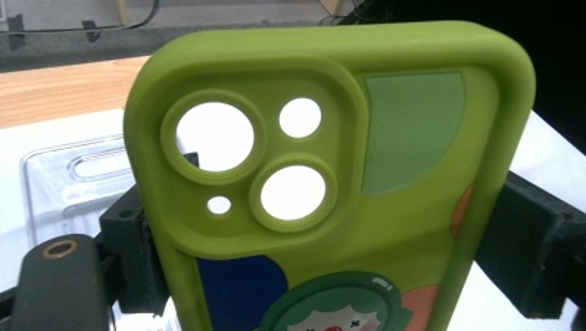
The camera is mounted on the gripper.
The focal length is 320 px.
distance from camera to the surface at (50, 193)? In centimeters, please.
Roughly 26.6 cm from the viewpoint.

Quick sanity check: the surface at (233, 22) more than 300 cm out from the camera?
No.

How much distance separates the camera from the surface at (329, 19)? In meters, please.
That's 1.758 m.

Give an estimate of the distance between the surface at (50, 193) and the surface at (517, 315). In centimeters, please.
~44.9 cm

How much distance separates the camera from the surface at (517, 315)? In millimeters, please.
Its depth is about 316 mm.

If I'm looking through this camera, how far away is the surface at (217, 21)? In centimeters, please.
I'd estimate 150.7 cm.

